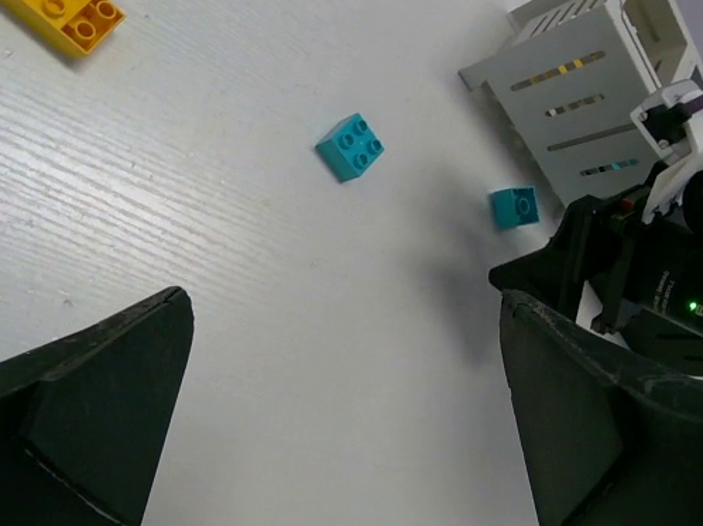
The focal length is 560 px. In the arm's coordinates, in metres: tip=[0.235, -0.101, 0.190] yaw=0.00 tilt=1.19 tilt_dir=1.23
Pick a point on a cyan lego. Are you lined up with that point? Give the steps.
Cyan lego: pixel (350, 148)
Spot straight below the gripper: (134, 321)
Gap right in the image ≈ 0.121 m
Gap up in the image ≈ 0.113 m
Image right, in the arm's axes = (cos(yaw), sin(yaw)) = (cos(0.00), sin(0.00)) = (1.000, 0.000)
Image up, in the arm's axes = (-sin(yaw), cos(yaw)) = (0.000, 1.000)
Move = gap right · image right + gap up · image up = 0.121 · (1.000, 0.000) + 0.113 · (0.000, 1.000) = (0.121, 0.113) m
Target = tip + move = (0.235, -0.101) + (0.121, 0.113) = (0.356, 0.012) m
Distance to move = √(0.121² + 0.113²) = 0.166 m
Lined up (within 0.02 m)? 0.166 ≥ 0.02, so no
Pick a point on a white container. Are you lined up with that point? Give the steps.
White container: pixel (604, 40)
Spot straight below the gripper: (134, 321)
Gap right in the image ≈ 0.256 m
Gap up in the image ≈ 0.192 m
Image right, in the arm's axes = (cos(yaw), sin(yaw)) = (cos(0.00), sin(0.00)) = (1.000, 0.000)
Image up, in the arm's axes = (-sin(yaw), cos(yaw)) = (0.000, 1.000)
Move = gap right · image right + gap up · image up = 0.256 · (1.000, 0.000) + 0.192 · (0.000, 1.000) = (0.256, 0.192) m
Target = tip + move = (0.235, -0.101) + (0.256, 0.192) = (0.491, 0.091) m
Distance to move = √(0.256² + 0.192²) = 0.320 m
Lined up (within 0.02 m)? 0.320 ≥ 0.02, so no
